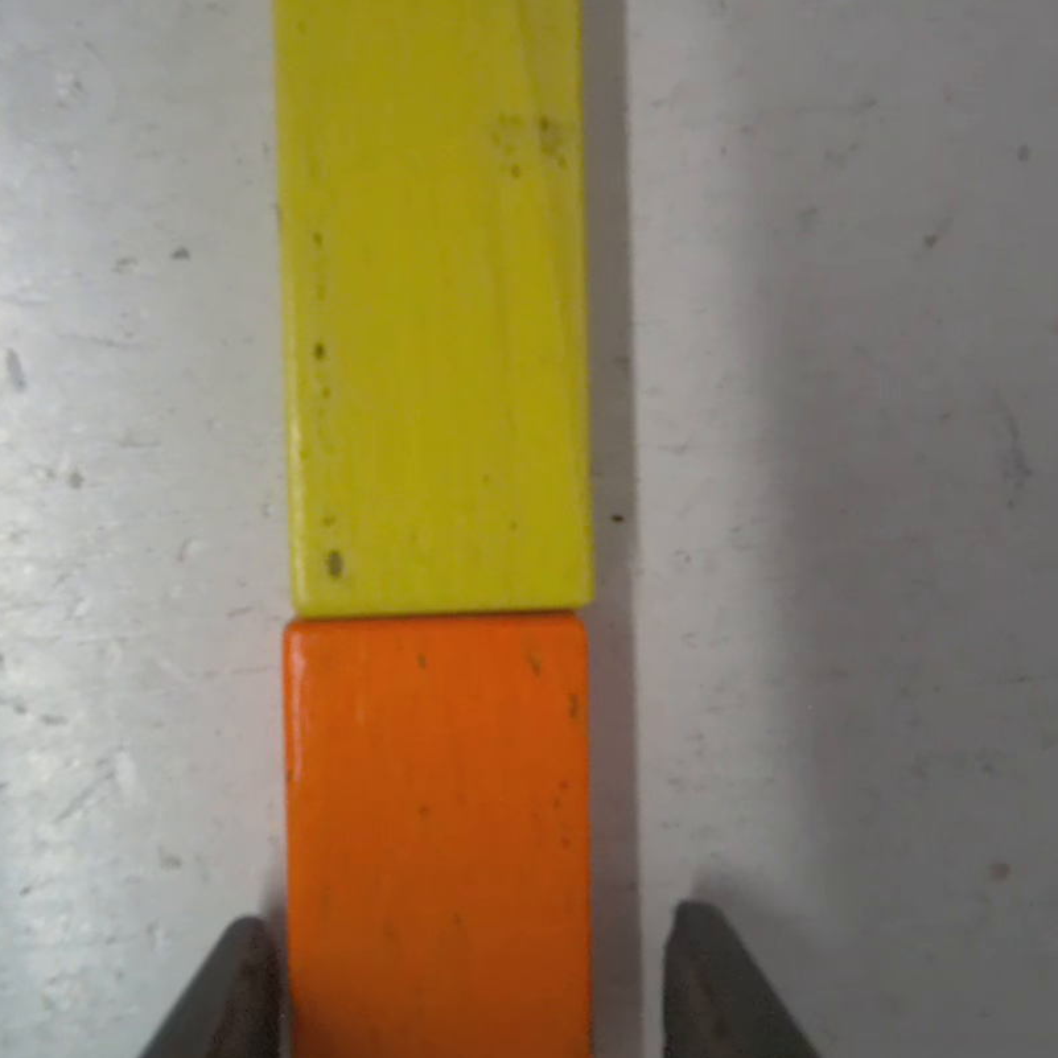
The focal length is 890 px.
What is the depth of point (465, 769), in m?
0.084
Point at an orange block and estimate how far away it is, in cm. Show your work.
Pixel: (433, 803)
Opposite edges: (288, 921), (591, 917)
Span in pixels = sqrt((591 - 288)**2 + (921 - 917)**2) = 303 px
Physical span ~ 2.8 cm
Depth = focal length * physical span / span in pixels = 890 * 2.8 / 303 = 8.2 cm
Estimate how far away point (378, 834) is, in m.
0.083
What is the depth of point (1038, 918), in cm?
9.6
